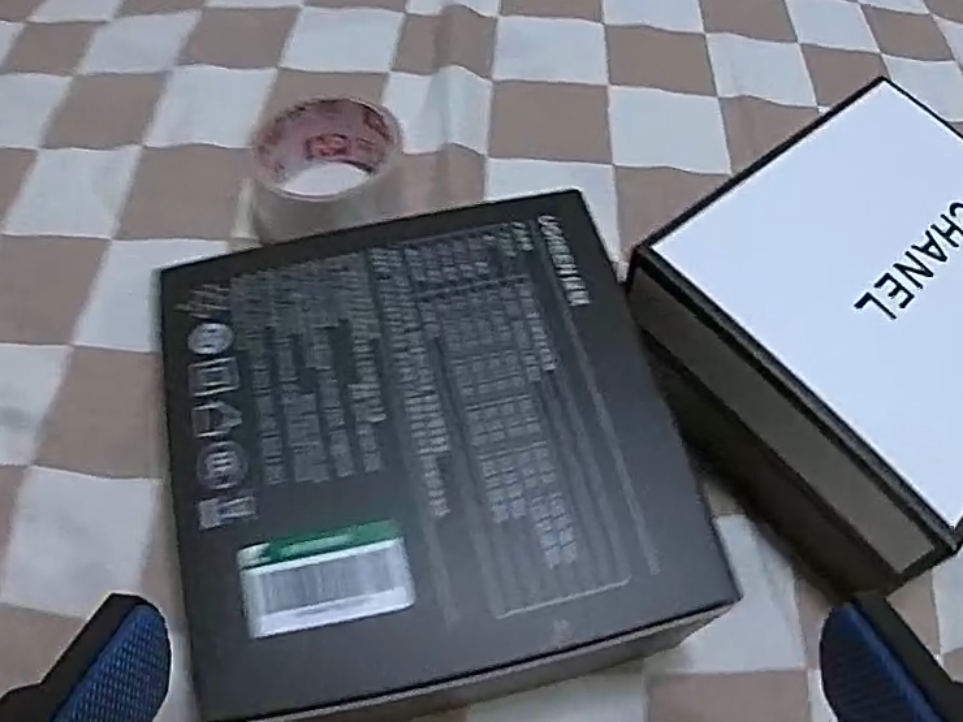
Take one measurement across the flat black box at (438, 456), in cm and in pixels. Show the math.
True size ≈ 9.6 cm
Opposite edges: (170, 516), (665, 407)
Size in pixels = √((665 - 170)² + (516 - 407)²) = 507 px
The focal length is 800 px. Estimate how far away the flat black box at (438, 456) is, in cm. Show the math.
Distance from the camera = focal length · true size / size in pixels = 800 · 9.6 / 507 = 15.1 cm
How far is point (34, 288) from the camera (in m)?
0.21
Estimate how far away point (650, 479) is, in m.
0.15
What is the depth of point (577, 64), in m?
0.27
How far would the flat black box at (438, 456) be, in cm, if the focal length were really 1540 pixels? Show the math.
Distance from the camera = focal length · true size / size in pixels = 1540 · 9.6 / 507 = 29.2 cm
